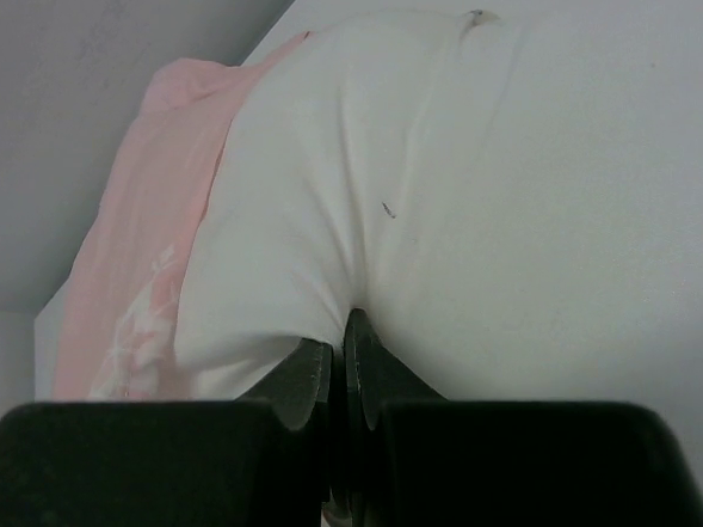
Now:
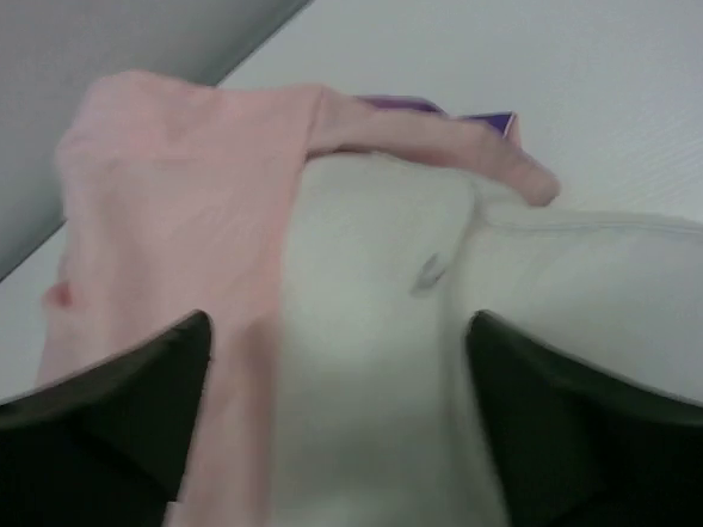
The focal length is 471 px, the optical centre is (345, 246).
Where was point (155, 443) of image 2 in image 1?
on the gripper
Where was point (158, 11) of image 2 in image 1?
[185, 7]
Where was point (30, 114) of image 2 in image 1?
[81, 117]
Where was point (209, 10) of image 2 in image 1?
[231, 3]
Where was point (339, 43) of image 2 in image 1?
[344, 3]
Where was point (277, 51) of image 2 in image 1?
[291, 26]
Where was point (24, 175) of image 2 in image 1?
[79, 180]
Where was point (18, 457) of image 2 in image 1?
on the gripper
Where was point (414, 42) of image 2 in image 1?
out of view
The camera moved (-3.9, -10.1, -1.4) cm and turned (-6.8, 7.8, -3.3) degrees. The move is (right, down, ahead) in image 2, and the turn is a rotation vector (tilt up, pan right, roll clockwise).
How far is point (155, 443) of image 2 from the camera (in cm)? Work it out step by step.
Same point in image 1: it moves with the camera, so can't triangulate
Depth by eye ≈ 10.2 cm
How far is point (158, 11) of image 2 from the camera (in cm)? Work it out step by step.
Same point in image 1: (185, 7)
Lens distortion: small
Corrected for the turn = (185, 7) rotated by (6.8, -7.8, 3.3) degrees = (112, -98)
Parallax in y = -98 - 11 = -109 px
Pixels from centre = -98 - 246 = -344 px
Depth = (focal length × move down - pixels from centre × move ahead) / parallax = (471 × (-10.1) - (-344) × (-1.4)) / (-109) = (-4757.1 - 481.6) / (-109) = -5238.7 / (-109) = 48.1 cm
